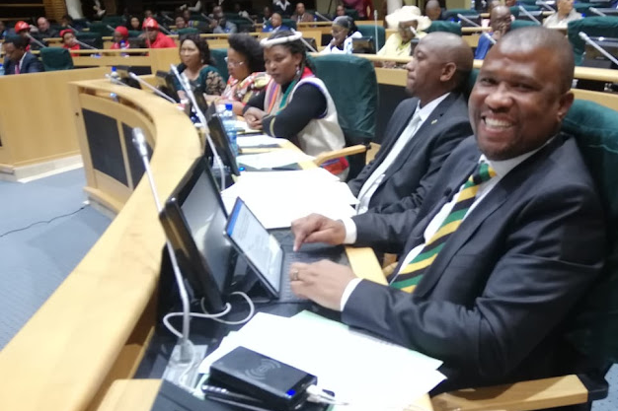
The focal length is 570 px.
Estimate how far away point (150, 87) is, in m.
3.219
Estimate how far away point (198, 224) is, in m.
1.076
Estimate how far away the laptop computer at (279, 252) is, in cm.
127.1
